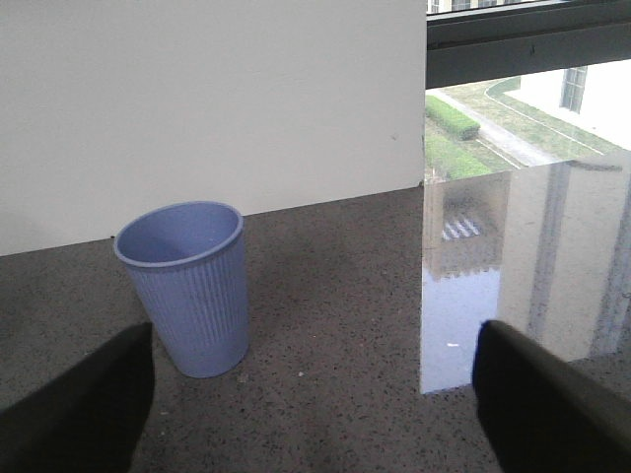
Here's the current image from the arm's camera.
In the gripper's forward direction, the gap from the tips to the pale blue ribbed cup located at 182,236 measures 22.9 cm.
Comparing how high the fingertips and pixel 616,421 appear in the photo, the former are higher.
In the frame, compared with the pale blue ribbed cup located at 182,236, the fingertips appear lower.
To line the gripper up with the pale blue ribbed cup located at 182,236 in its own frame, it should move 9.6 cm left and 5.9 cm down.
